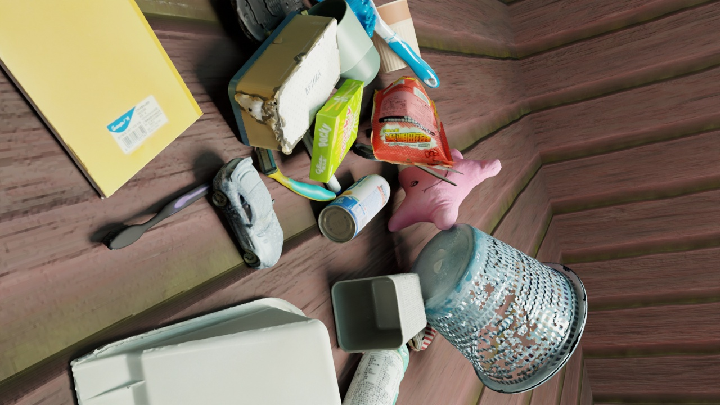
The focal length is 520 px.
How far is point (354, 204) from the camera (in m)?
0.68
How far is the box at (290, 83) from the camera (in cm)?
57.9
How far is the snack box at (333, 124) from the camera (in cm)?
65.1
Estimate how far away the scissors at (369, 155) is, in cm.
79.0
